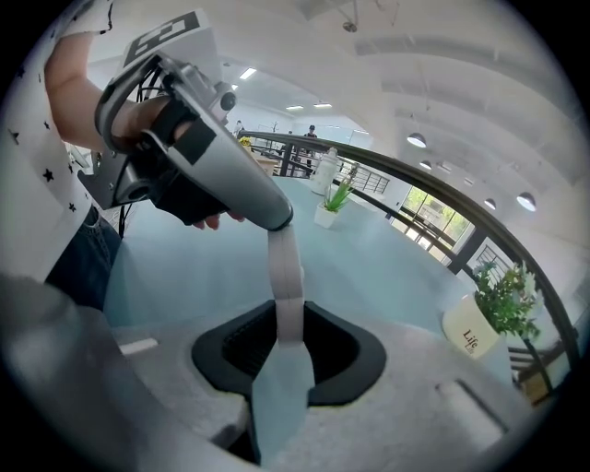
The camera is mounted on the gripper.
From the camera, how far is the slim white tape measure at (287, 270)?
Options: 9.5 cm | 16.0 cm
9.5 cm

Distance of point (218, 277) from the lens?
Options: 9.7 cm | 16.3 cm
16.3 cm

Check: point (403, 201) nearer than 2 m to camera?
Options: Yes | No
No

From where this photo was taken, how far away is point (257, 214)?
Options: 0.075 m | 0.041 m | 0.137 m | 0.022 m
0.075 m

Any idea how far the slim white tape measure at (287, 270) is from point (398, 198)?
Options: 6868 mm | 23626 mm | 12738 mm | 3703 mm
6868 mm

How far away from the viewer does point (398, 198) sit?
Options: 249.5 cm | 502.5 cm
502.5 cm

